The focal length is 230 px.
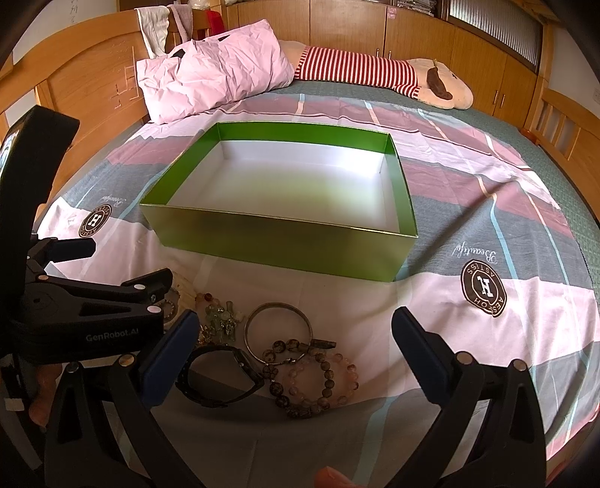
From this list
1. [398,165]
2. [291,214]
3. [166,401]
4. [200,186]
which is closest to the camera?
[166,401]

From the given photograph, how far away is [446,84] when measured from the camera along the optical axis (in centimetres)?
64.9

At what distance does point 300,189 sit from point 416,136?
0.364 metres

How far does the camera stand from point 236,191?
0.322 meters

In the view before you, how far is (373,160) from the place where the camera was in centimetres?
33.4

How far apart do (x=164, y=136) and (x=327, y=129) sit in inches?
17.50

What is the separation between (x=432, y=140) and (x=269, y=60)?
0.598 metres

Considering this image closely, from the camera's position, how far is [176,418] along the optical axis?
13.7 centimetres

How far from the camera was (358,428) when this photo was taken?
0.139 metres

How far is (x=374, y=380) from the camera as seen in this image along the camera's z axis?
16.5 cm

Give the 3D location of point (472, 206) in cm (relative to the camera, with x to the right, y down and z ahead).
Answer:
(29.3, -6.3, 30.8)

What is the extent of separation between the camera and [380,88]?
80.0cm

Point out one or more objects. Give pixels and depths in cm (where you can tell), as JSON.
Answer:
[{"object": "metal bangle", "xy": [278, 332]}, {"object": "black watch", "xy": [221, 375], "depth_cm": 16.9}, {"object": "striped plush toy", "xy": [375, 71], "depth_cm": 75.1}, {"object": "patterned bedsheet", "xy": [487, 233], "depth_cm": 27.1}, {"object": "pink pillow", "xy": [214, 64], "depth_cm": 51.0}]

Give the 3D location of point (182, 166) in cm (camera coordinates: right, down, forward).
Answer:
(-15.7, -10.4, 26.8)

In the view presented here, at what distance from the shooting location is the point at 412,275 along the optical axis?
231mm

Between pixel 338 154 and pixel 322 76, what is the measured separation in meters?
0.744

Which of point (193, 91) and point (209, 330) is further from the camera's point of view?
point (193, 91)

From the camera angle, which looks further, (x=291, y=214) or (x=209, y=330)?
(x=291, y=214)
